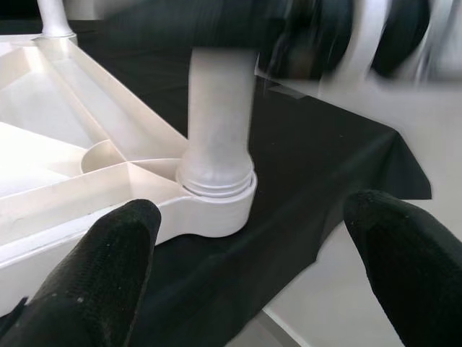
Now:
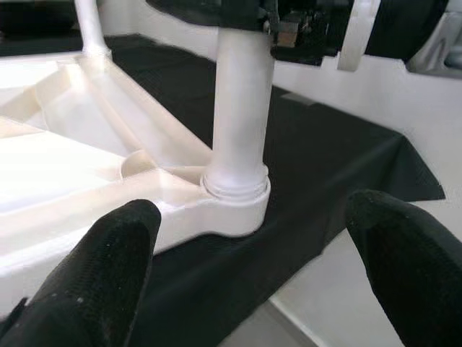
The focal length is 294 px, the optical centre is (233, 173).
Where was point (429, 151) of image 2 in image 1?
[421, 148]
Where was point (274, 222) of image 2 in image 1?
[261, 223]
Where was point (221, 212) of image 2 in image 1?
[200, 212]
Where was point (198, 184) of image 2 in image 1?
[174, 180]
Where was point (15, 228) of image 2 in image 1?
out of view
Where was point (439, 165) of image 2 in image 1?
[431, 163]
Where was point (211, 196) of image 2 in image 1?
[188, 192]
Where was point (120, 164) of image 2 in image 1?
[80, 157]
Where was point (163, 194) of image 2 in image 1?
[133, 190]
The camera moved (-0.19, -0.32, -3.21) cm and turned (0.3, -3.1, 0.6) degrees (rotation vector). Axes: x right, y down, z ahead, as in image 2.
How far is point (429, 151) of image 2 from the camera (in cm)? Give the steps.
In image 1: (421, 148)
Lens distortion: small
With the camera's turn undone = (421, 148) rotated by (-0.3, 3.1, -0.6) degrees = (444, 147)
Disparity in x = 444 - 429 = 15 px
Pixels from centre = 444 - 233 = 211 px
Depth = (focal length * move right - pixels from centre * move ahead) / disparity = (294 * (-0.19) - 211 * (-3.21)) / 15 = (-55.86 - (-677.31)) / 15 = 621.45 / 15 = 41.4 cm
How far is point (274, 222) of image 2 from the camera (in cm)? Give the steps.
In image 1: (261, 223)
Lens distortion: small
With the camera's turn undone = (261, 223) rotated by (-0.3, 3.1, -0.6) degrees = (278, 225)
Disparity in x = 278 - 274 = 4 px, too small to triangulate
Estimated depth ~ 25.9 cm
